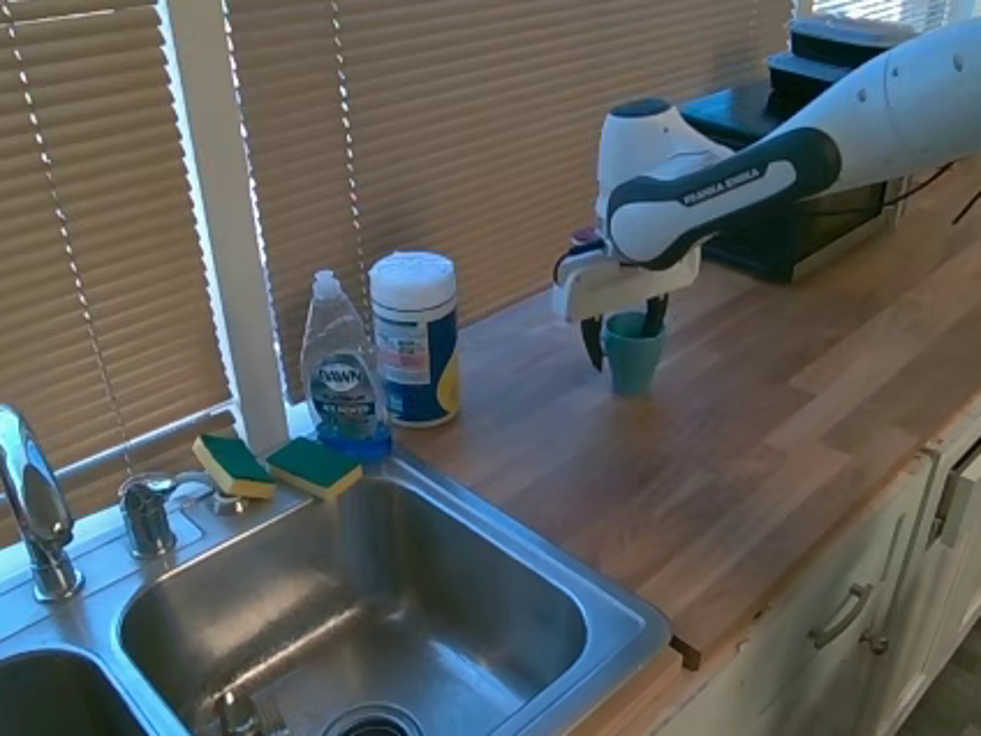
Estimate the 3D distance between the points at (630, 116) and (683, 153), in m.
0.069
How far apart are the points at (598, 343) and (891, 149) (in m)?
0.467
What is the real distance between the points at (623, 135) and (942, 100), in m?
0.342
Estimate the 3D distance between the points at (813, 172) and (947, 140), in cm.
10.7
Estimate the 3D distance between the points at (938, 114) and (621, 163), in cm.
34.8
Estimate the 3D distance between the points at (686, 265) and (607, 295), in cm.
11.5
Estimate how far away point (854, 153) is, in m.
0.806
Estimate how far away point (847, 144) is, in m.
0.804
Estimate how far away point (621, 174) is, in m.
1.030
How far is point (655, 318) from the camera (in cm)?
120.5
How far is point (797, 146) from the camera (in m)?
0.814
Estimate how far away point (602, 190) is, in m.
1.064
